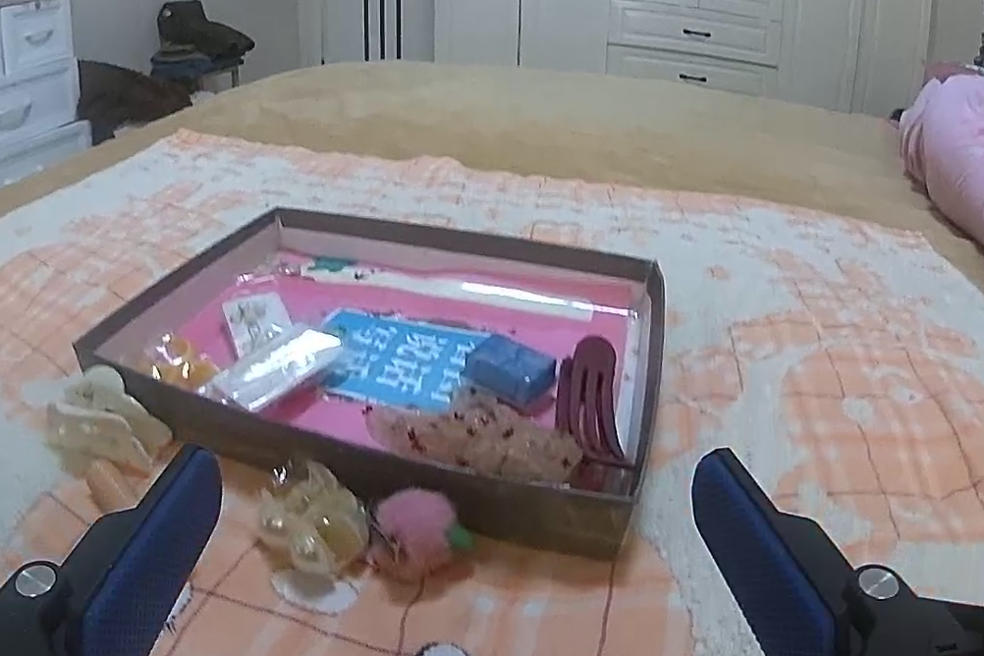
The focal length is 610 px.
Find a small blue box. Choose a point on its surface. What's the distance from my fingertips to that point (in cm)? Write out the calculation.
Where the fingertips would meet: at (461, 457), depth ~ 12.9 cm
Small blue box: at (503, 368), depth ~ 30.7 cm
Ahead = object depth - fingertip depth = 30.7 - 12.9 = 17.8 cm
Right of the fingertips ~ 2.3 cm
Down from the fingertips ~ 0.3 cm
Total distance = sqrt(ahead**2 + right**2 + down**2) = sqrt(17.8**2 + 2.3**2 + 0.3**2) = 18.0 cm
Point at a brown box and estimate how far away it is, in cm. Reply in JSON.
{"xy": [558, 519], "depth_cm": 22.3}
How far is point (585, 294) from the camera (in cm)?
41.5
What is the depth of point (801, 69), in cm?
224.0
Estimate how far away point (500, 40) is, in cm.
256.0
